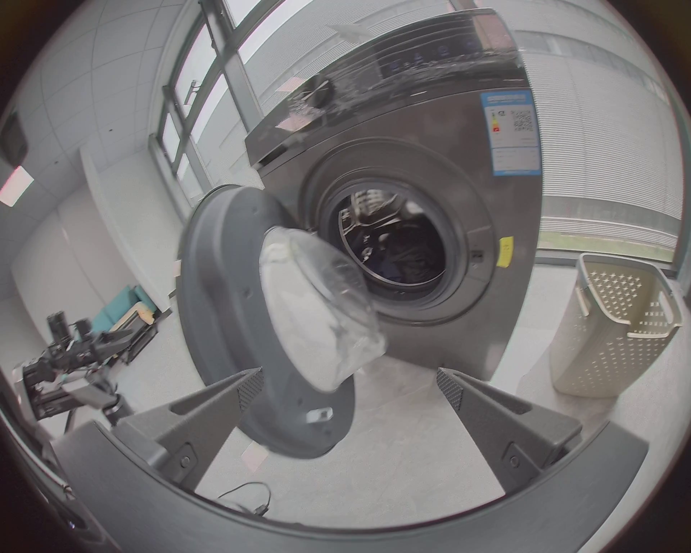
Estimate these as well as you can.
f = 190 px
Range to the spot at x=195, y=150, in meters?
Maybe 1.643 meters.
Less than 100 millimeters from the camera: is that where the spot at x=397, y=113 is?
Nope.
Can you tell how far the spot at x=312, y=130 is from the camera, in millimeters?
Looks like 281 millimeters.
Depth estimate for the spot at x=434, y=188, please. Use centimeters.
Close to 25.7 centimeters.
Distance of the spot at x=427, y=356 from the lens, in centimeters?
54.4 centimeters or so.
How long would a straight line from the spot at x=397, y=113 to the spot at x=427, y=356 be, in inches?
They're about 24.5 inches apart.
